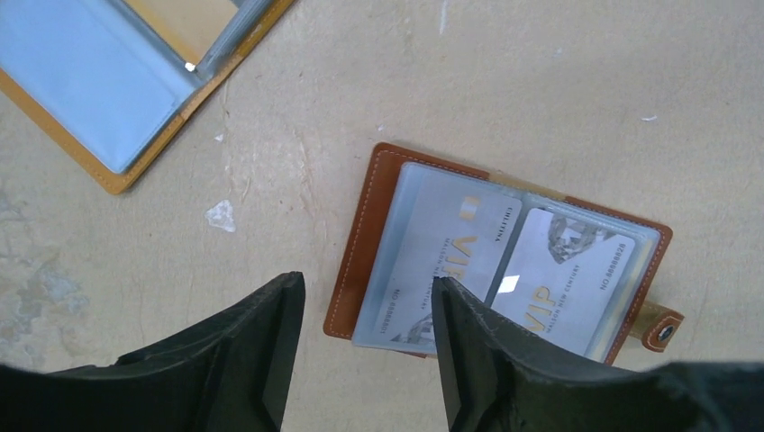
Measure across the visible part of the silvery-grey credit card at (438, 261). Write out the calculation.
Physical size ≈ 9.4 cm
Edges: (412, 351), (464, 176)
Size in the image = √((464 − 412)² + (351 − 176)²) = 183 px
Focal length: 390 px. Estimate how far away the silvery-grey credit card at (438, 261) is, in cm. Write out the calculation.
Depth = focal length × physical size ÷ size in the image = 390 × 9.4 ÷ 183 = 20.0 cm
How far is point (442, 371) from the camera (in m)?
0.13
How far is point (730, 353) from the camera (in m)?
0.21
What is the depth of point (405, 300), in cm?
19.1
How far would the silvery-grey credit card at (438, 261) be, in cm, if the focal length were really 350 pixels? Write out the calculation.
Depth = focal length × physical size ÷ size in the image = 350 × 9.4 ÷ 183 = 18.0 cm
